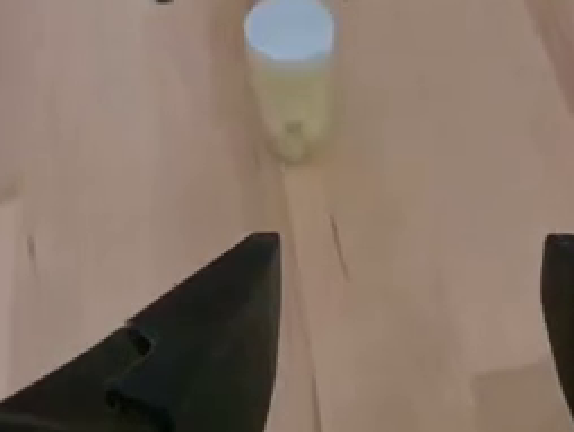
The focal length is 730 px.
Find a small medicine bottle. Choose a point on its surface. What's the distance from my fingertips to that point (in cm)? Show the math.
Where the fingertips would meet: at (424, 262), depth ≈ 10.9 cm
Small medicine bottle: at (290, 66), depth ≈ 22.4 cm
Forward = object depth - fingertip depth = 22.4 - 10.9 = 11.5 cm
Right of the fingertips ≈ -3.0 cm
Down from the fingertips ≈ -4.0 cm
Distance = √(forward² + right² + down²) = √(11.5² + (-3.0)² + (-4.0)²) = 12.5 cm
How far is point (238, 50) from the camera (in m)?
0.295
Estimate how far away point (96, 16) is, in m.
0.302
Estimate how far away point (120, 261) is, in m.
0.246
